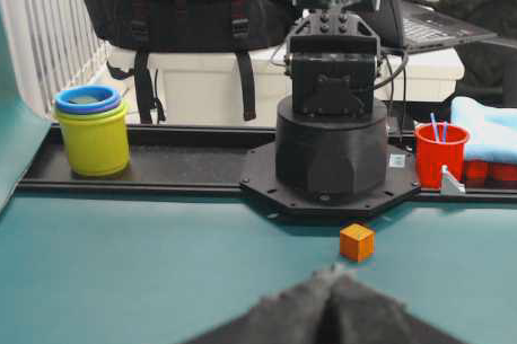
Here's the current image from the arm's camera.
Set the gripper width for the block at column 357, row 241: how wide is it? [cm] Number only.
3.3
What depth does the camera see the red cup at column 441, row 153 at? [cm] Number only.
79.7
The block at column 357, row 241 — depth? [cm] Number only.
68.5
